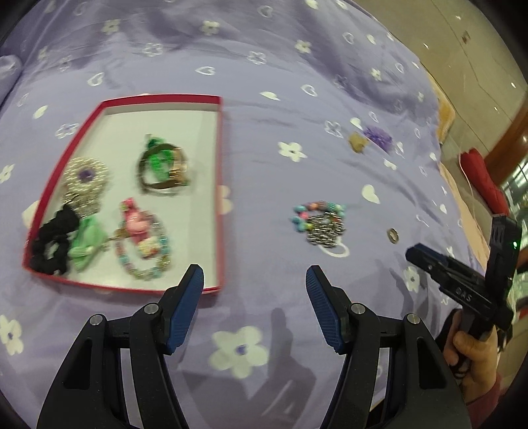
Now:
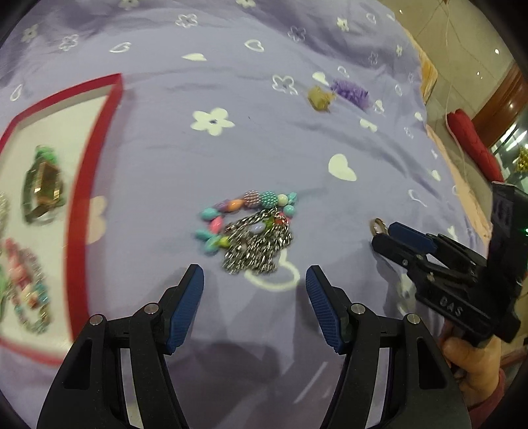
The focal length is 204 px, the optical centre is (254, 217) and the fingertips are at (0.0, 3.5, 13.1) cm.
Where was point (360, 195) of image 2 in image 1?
[382, 213]
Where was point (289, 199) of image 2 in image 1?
[342, 208]
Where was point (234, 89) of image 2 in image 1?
[302, 129]
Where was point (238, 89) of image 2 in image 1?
[304, 129]
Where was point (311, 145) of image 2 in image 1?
[352, 177]
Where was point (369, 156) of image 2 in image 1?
[389, 188]
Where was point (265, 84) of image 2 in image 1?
[321, 127]
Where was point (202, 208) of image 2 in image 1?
[294, 204]
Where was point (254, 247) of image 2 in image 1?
[324, 231]
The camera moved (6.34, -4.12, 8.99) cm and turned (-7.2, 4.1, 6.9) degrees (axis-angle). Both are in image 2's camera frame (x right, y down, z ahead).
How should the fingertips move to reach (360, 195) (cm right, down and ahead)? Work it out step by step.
Same point in image 1: (382, 213)
Lens distortion: too large to triangulate
Estimated depth ≈ 19.6 cm
Right of the camera ≈ 11.3 cm
Down from the camera ≈ -2.3 cm
Offset = (right, down, depth) - fingertips = (11.3, -2.3, 19.6) - (0.0, 3.5, 13.1) = (11.3, -5.8, 6.5) cm
Would the fingertips close on that exact spot? no
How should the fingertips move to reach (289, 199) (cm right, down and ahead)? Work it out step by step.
Same point in image 1: (342, 208)
Lens distortion: too large to triangulate
Estimated depth ≈ 16.3 cm
Right of the camera = (x - centre x) × depth / focal length = (289 - 254) × 16.3 / 204 = 2.8 cm
Down from the camera = (y - centre y) × depth / focal length = (199 - 217) × 16.3 / 204 = -1.4 cm
Offset = (right, down, depth) - fingertips = (2.8, -1.4, 16.3) - (0.0, 3.5, 13.1) = (2.8, -4.9, 3.2) cm
Would the fingertips close on that exact spot? no
